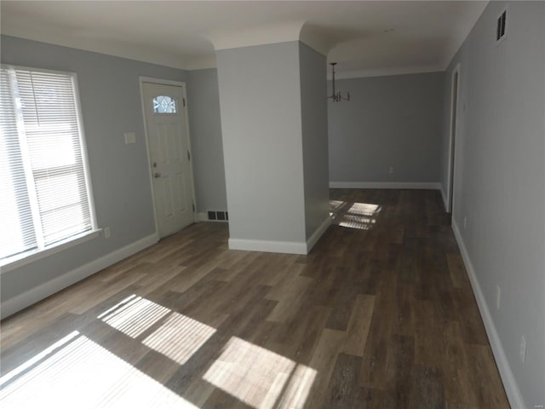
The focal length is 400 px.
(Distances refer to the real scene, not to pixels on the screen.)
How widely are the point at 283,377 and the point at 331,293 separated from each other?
47.0 inches

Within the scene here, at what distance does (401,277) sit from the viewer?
12.1 feet

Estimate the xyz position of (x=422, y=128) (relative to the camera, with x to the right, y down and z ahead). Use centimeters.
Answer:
(297, -150, 782)

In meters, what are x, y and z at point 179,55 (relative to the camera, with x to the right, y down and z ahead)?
(-1.26, -2.00, 5.34)

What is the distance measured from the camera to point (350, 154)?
8375mm

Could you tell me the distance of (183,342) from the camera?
2762 mm

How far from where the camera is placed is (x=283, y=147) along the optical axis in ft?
14.1

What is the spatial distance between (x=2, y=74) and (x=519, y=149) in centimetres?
369

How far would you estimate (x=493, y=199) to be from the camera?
104 inches

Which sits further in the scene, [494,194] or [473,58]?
[473,58]

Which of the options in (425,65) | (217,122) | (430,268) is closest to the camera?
(430,268)

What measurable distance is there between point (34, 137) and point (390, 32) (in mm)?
3756

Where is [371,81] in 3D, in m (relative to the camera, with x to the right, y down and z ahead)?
(1.98, -2.46, 7.92)

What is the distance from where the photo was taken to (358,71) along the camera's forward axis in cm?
784

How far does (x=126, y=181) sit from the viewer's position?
4.61 meters

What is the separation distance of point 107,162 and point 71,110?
67 centimetres

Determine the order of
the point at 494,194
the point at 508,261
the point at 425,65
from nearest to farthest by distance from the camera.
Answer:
the point at 508,261 < the point at 494,194 < the point at 425,65

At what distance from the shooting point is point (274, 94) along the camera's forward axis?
13.8 ft

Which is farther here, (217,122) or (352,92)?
(352,92)

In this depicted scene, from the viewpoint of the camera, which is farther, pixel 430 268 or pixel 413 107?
pixel 413 107

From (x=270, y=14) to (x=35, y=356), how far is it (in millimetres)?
3232

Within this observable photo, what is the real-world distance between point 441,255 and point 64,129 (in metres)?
4.01

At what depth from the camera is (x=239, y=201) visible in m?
4.62
